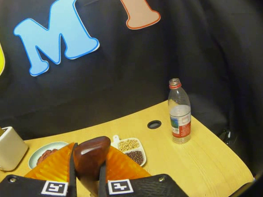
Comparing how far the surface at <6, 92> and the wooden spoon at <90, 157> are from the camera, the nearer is the wooden spoon at <90, 157>.
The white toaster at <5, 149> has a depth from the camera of 0.371 m.
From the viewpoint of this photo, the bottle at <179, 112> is 0.356 m away.
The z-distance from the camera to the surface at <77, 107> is 0.583 m.
